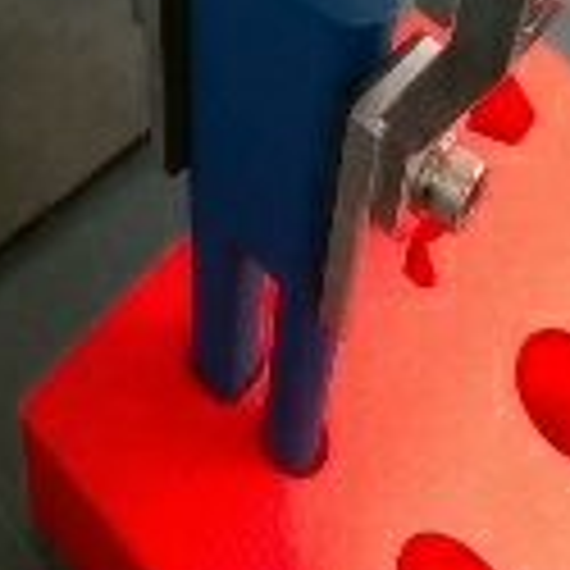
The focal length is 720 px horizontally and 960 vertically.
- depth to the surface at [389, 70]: 111 mm
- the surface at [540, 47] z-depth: 298 mm
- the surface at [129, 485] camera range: 173 mm
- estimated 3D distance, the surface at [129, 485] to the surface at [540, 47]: 216 mm
